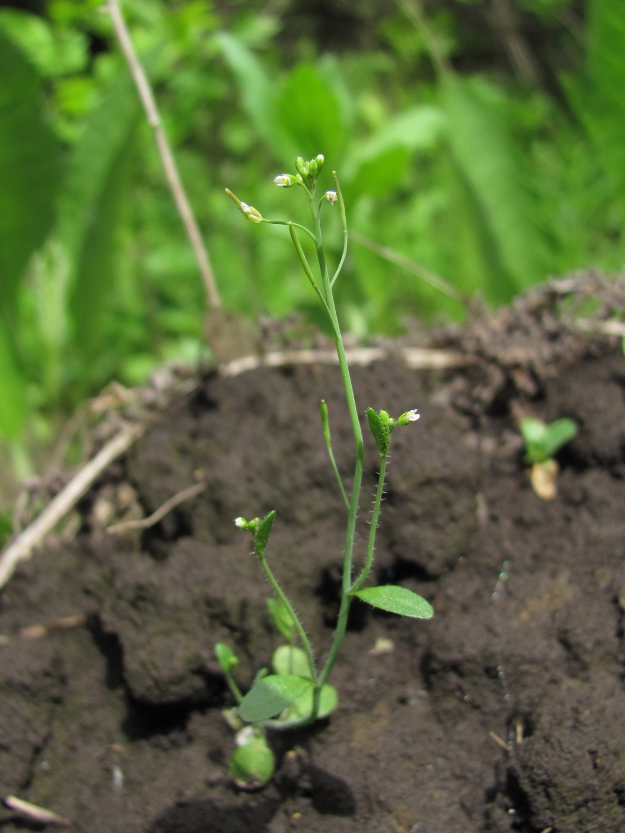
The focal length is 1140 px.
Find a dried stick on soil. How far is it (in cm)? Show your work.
Location: (352, 355)
Edge pixels: (222, 365), (469, 357)
Span in the image = √((469 - 222)² + (365 - 357)²) = 247 px
Physical span ≈ 5.5 cm
Distance = focal length · physical span / span in the image = 1140 · 5.5 / 247 = 25.4 cm
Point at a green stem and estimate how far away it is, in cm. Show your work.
Location: (360, 455)
Edge pixels: (314, 197), (314, 713)
Span in the image = 713 - 197 = 516 px
Physical span ≈ 8.0 cm
Distance = focal length · physical span / span in the image = 1140 · 8.0 / 516 = 17.7 cm
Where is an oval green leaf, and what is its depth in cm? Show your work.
Location: (397, 601)
Edge pixels: (356, 591), (433, 610)
Span in the image = √((433 - 356)² + (610 - 591)²) = 79 px
Physical span ≈ 1.2 cm
Distance = focal length · physical span / span in the image = 1140 · 1.2 / 79 = 17.3 cm
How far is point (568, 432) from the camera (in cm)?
22.9
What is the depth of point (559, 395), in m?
0.245
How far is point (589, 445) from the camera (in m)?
0.232
